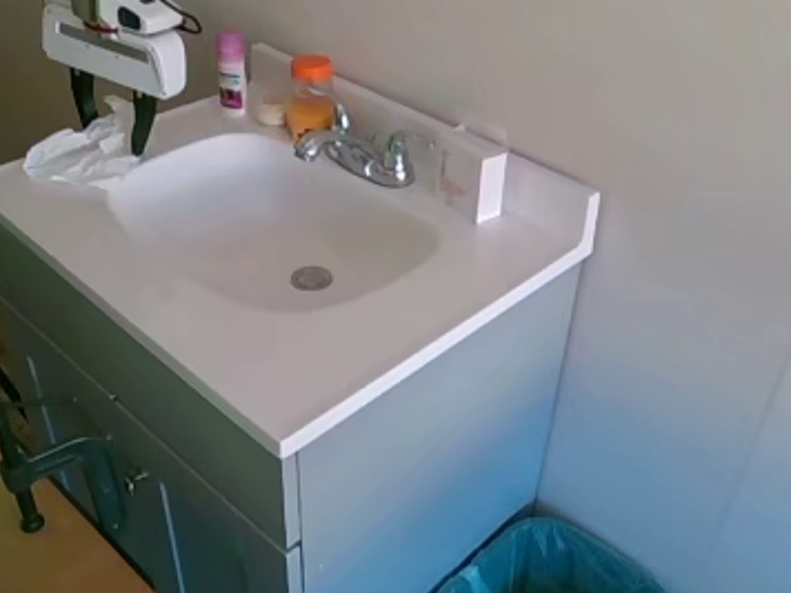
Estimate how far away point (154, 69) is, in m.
1.023
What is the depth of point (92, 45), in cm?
105.6
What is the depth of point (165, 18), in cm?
100.8
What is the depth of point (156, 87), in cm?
103.6
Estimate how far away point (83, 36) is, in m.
1.060
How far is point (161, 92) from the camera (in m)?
1.036
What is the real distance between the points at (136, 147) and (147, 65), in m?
0.122
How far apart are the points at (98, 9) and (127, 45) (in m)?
0.052
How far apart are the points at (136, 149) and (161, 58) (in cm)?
14.6
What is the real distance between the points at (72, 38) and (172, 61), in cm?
14.4
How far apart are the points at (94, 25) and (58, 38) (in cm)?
8.4
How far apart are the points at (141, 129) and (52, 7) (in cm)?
17.8
